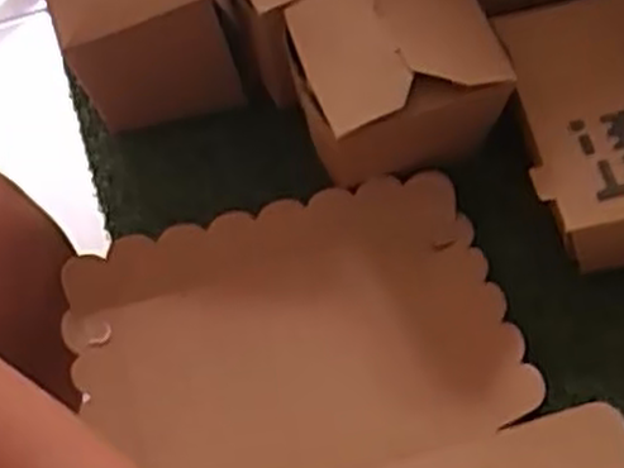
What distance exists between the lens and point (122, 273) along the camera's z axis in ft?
1.634

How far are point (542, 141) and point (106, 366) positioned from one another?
0.811ft

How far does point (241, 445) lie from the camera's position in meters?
0.463

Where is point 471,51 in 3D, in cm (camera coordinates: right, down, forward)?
(7.9, -8.9, 47.1)

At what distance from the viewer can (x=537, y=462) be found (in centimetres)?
44.3

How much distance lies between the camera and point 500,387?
46.2 centimetres

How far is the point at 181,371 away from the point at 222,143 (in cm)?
14.3

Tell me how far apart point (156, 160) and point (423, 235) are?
164 millimetres

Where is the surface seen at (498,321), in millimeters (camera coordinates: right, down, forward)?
(94, 45, 477)

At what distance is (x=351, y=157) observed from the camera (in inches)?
19.17

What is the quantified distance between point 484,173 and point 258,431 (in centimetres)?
18.4

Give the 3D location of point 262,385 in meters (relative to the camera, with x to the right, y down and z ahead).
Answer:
(-0.025, 0.077, 0.480)

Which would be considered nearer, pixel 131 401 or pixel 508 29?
pixel 131 401

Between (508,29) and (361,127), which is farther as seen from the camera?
(508,29)

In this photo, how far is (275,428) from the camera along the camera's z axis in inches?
18.45

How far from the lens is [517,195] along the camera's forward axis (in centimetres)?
51.0

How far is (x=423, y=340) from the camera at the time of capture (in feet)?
1.587

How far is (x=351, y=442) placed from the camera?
0.463 m

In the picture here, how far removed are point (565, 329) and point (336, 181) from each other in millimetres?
142

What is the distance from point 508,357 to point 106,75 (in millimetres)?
262
